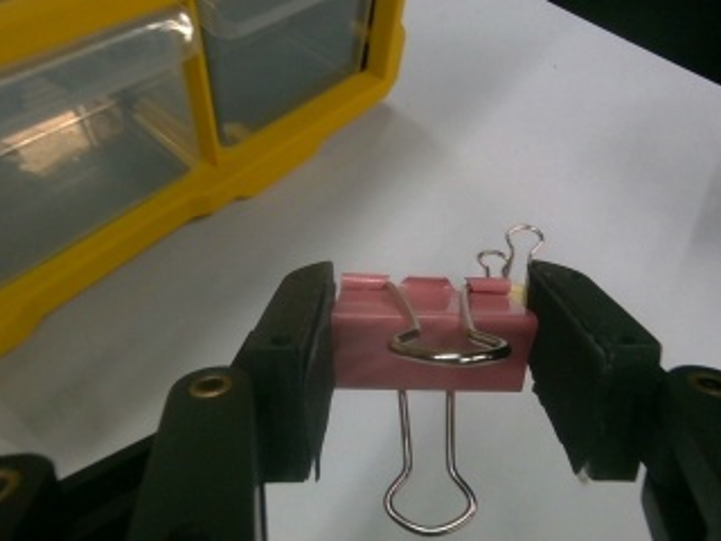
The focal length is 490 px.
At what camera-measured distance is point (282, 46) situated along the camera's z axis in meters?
0.235

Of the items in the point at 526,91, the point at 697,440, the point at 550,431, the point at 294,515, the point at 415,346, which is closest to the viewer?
the point at 697,440

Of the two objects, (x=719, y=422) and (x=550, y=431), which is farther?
(x=550, y=431)

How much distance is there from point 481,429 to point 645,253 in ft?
0.518

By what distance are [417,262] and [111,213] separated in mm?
144

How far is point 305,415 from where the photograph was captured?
72 mm

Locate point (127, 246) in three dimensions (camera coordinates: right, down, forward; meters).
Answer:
(-0.103, -0.010, 0.220)

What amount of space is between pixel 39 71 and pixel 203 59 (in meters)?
0.065

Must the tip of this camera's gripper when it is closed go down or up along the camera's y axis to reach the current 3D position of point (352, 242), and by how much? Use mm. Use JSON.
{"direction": "up", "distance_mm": 22}

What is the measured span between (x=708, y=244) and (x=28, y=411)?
0.365 metres

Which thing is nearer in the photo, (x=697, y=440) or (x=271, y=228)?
(x=697, y=440)

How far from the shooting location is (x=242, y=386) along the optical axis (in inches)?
2.65

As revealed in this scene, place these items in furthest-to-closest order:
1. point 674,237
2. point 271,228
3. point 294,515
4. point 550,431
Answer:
point 674,237 > point 271,228 > point 550,431 > point 294,515

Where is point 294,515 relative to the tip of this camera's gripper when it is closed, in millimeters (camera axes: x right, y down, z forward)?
(-40, 84, 71)

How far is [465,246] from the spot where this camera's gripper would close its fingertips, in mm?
160

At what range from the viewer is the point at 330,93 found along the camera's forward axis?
0.286 metres

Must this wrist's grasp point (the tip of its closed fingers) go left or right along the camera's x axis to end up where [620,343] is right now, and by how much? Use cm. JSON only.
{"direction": "right", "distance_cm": 2.2}

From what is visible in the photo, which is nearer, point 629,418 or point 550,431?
point 629,418

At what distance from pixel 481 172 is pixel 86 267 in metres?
0.219

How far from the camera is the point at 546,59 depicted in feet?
1.262

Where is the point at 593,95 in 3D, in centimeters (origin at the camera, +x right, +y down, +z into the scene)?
(17.9, -13.4, 36.5)

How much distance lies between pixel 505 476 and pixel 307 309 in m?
0.159

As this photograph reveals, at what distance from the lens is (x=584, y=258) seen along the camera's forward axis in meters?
0.273

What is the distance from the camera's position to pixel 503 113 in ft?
1.107

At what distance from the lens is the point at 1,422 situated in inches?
7.46

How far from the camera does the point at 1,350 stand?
0.195m

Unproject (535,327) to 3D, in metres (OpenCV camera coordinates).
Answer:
(0.032, 0.011, 0.089)
